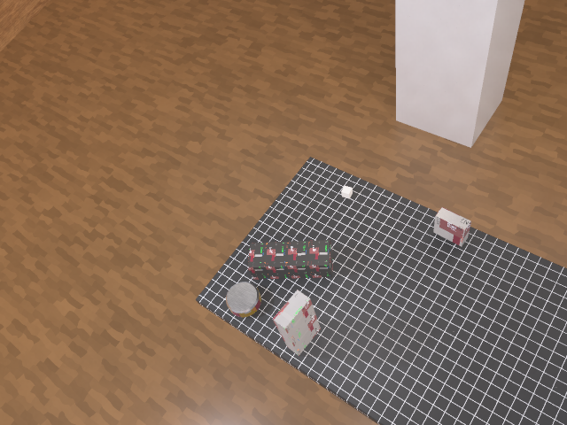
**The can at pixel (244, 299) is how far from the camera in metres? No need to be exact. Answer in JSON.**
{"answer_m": 1.3}

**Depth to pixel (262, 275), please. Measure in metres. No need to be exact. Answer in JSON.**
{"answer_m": 1.3}

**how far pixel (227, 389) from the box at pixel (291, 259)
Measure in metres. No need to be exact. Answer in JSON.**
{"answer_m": 1.1}

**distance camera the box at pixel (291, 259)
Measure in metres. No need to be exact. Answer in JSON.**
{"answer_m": 1.3}

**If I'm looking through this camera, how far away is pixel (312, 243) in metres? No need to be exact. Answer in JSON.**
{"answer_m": 1.3}

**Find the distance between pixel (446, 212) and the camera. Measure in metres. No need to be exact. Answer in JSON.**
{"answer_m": 1.2}

